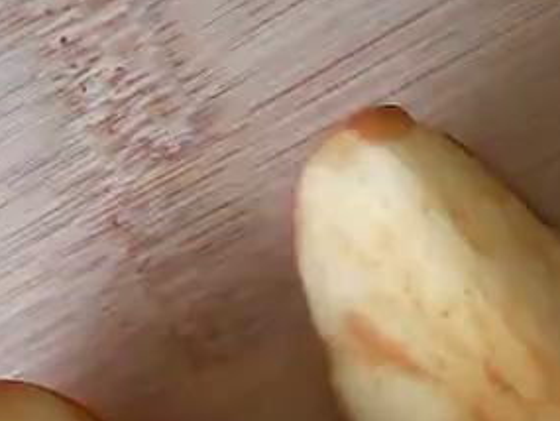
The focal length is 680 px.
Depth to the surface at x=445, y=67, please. That's 4.1 in.
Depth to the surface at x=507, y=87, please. That's 4.1 in.
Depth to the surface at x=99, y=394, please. That's 4.2 in.
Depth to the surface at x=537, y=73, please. That's 4.1 in.
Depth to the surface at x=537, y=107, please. That's 4.1 in.
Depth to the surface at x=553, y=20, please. That's 4.1 in.
